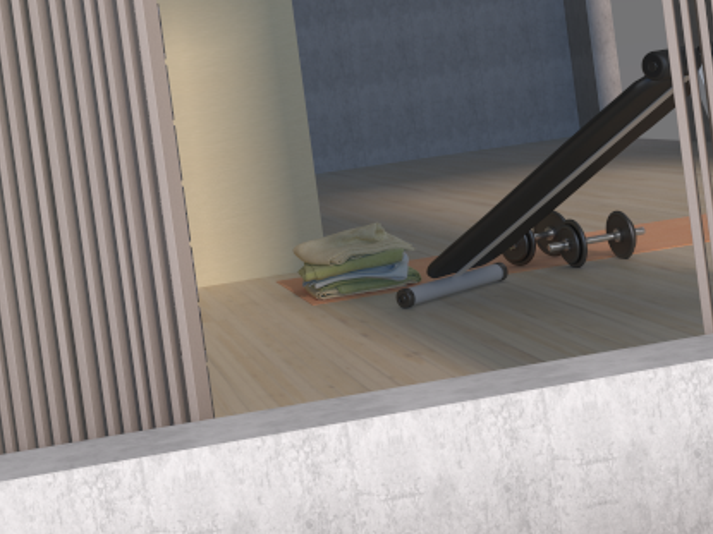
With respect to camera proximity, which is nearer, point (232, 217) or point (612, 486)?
point (612, 486)

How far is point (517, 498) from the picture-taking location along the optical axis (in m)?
2.57

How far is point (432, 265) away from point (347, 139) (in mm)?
6698

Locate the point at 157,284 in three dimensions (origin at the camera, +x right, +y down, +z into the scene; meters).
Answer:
(-0.34, 0.03, 2.61)

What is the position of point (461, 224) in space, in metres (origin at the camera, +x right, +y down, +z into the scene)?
(0.49, -0.20, 7.22)

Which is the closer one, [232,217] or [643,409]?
[643,409]

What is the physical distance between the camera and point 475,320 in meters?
4.71

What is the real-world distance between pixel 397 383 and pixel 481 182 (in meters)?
5.29

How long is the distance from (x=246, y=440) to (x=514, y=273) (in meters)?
3.16

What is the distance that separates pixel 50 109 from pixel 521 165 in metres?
7.64

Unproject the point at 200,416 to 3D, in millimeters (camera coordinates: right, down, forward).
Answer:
(-271, 256, 2652)

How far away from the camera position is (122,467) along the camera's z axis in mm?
2417

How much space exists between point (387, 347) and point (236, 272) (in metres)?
1.88

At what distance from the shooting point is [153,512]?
2435mm

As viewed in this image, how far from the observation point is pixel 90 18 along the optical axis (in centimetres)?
253

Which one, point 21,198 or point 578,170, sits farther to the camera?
point 578,170

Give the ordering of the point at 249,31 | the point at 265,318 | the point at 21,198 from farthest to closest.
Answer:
the point at 249,31
the point at 265,318
the point at 21,198

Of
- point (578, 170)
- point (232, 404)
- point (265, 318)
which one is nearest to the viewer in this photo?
point (232, 404)

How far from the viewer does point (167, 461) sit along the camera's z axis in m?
2.43

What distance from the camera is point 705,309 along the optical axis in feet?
9.33

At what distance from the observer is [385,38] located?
11648mm

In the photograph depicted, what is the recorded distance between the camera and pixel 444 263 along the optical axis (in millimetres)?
5000

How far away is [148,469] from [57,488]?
0.47 feet
